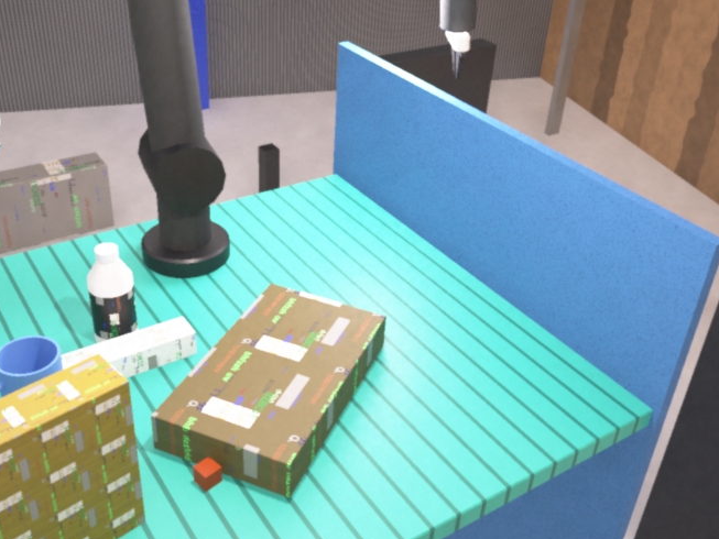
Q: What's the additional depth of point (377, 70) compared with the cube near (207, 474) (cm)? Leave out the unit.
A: 49
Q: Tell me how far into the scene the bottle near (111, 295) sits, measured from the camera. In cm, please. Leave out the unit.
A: 110
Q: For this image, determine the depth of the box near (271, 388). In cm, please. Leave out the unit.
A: 101
